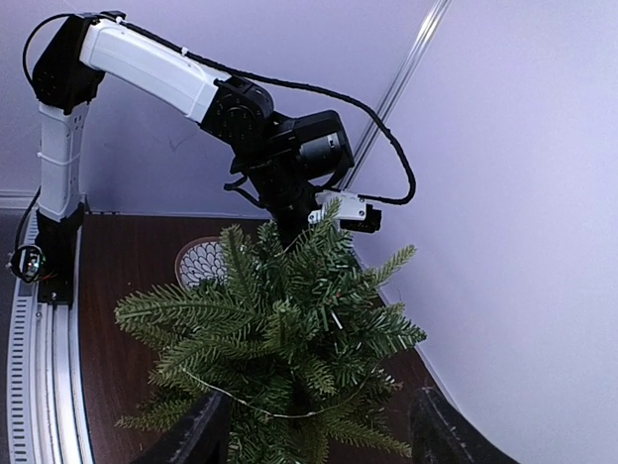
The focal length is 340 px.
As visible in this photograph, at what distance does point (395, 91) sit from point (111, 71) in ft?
2.42

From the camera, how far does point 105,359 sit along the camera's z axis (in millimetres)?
449

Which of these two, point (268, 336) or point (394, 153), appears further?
point (394, 153)

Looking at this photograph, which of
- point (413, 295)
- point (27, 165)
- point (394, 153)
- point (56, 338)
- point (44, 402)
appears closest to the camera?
point (44, 402)

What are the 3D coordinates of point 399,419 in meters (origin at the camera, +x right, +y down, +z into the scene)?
(0.180, 0.377, 0.586)

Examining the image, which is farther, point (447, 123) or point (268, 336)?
point (447, 123)

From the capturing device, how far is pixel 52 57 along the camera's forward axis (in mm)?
277

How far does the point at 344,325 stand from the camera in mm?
245

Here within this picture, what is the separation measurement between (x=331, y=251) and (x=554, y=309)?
1.782 ft

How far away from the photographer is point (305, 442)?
27.7 cm

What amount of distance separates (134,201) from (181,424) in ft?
2.66

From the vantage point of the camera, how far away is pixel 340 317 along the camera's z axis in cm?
24.2

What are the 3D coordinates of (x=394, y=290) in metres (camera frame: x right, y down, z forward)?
(0.227, 0.157, 0.866)

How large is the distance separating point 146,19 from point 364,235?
784 millimetres

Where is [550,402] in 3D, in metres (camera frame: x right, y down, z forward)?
(0.482, 0.343, 0.492)

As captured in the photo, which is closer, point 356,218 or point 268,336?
point 268,336

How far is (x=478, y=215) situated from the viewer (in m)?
0.67

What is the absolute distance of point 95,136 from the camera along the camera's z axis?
24.00 inches

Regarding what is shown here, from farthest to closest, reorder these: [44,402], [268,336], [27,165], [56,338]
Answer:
[27,165], [56,338], [44,402], [268,336]

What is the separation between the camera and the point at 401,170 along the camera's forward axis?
0.85m

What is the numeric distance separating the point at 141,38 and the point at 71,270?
1.472 feet

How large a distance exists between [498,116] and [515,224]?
0.23 m

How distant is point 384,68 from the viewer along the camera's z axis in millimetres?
801
